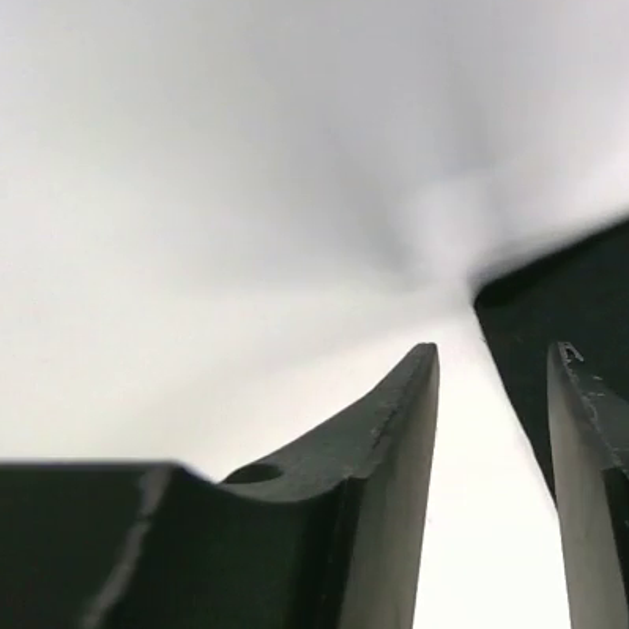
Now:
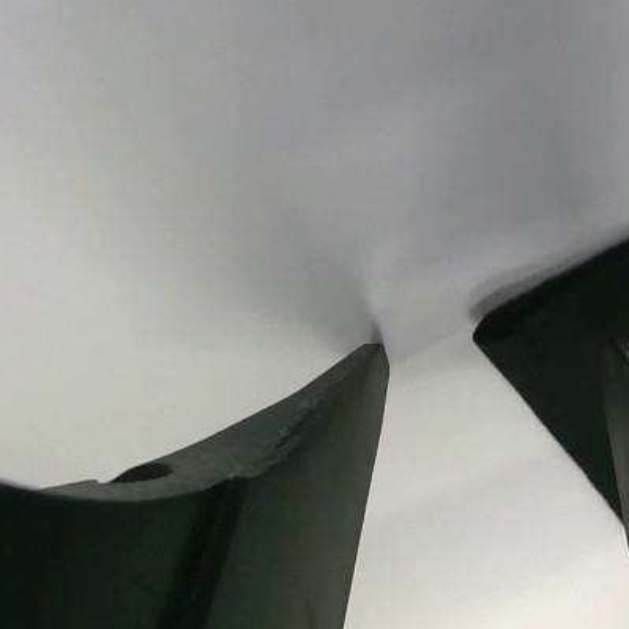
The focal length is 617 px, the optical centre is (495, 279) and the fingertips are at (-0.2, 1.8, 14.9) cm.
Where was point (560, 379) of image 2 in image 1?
[535, 357]
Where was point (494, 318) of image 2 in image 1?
[489, 290]
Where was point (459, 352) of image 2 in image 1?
[460, 321]
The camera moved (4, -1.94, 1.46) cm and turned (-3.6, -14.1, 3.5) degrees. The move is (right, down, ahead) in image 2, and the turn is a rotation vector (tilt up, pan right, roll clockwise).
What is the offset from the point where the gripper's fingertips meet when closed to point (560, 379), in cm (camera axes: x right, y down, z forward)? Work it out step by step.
Match in image 1: (535, 357)
Lens distortion: small
Without the rotation = (535, 357) rotated by (3.6, 14.1, -3.5) degrees = (696, 313)
Shift in x = 696 - 560 = 136 px
Pixels from centre = 696 - 495 = 201 px
Depth = (focal length × move right - pixels from centre × move ahead) / shift = (617 × 4 - 201 × 1.46) / 136 = (2468 - 293.46) / 136 = 2174.54 / 136 = 16.0 cm
Right of the camera = (x - centre x) × depth / focal length = (560 - 495) × 16.0 / 617 = 1.7 cm
Down from the camera = (y - centre y) × depth / focal length = (379 - 279) × 16.0 / 617 = 2.6 cm
Offset = (right, down, depth) - fingertips = (1.7, 2.6, 16.0) - (-0.2, 1.8, 14.9) = (1.9, 0.8, 1.1) cm
Between the fingers? maybe
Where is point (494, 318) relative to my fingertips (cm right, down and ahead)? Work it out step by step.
Match in image 1: (489, 290)
Lens distortion: small
Without the rotation = (489, 290) rotated by (3.6, 14.1, -3.5) degrees = (643, 246)
Shift in x = 643 - 494 = 149 px
Pixels from centre = 643 - 495 = 148 px
Depth = (focal length × move right - pixels from centre × move ahead) / shift = (617 × 4 - 148 × 1.46) / 149 = (2468 - 216.08) / 149 = 2251.92 / 149 = 15.1 cm
Right of the camera = (x - centre x) × depth / focal length = (494 - 495) × 15.1 / 617 = 0.0 cm
Down from the camera = (y - centre y) × depth / focal length = (318 - 279) × 15.1 / 617 = 1.0 cm
Offset = (right, down, depth) - fingertips = (0.0, 1.0, 15.1) - (-0.2, 1.8, 14.9) = (0.2, -0.8, 0.2) cm
Between the fingers? maybe
